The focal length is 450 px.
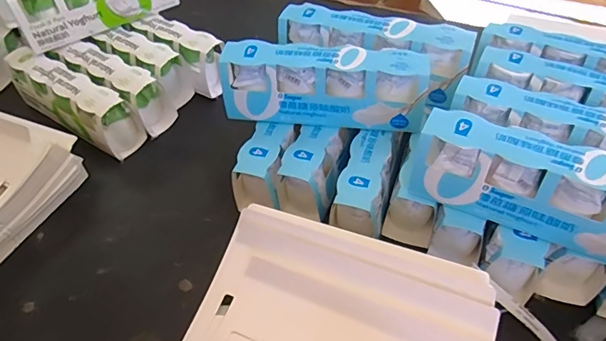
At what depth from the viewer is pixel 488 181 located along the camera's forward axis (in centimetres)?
47.9

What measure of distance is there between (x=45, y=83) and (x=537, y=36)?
737mm

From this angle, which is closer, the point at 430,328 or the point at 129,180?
the point at 430,328

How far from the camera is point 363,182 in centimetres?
56.5

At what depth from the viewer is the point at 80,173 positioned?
69.5 cm

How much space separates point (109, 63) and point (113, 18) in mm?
113

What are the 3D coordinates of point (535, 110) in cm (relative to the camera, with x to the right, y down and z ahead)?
(25.6, -6.6, 49.6)

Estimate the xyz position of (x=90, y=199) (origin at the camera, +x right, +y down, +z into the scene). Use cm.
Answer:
(-32.4, 4.4, 68.9)

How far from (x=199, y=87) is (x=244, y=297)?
48.6 cm

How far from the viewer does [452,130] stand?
1.583 feet

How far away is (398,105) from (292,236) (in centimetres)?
22.5

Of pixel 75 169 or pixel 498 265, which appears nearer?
pixel 498 265

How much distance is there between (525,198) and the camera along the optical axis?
472 millimetres

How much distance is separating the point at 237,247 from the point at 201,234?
0.170m

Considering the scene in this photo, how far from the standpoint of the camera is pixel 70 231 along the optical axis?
2.138 ft

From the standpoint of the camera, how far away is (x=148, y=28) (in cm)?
81.6

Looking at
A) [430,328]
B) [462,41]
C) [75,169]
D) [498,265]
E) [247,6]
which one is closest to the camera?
[430,328]

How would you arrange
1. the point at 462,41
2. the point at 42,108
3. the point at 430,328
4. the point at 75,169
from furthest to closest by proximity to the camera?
the point at 42,108
the point at 75,169
the point at 462,41
the point at 430,328

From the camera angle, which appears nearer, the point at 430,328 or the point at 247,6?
the point at 430,328

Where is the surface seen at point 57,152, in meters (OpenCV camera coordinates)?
(-0.356, -0.026, 0.653)

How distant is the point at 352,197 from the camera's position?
1.817 feet

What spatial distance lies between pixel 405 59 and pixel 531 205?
0.740ft

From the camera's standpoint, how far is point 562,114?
1.602 feet
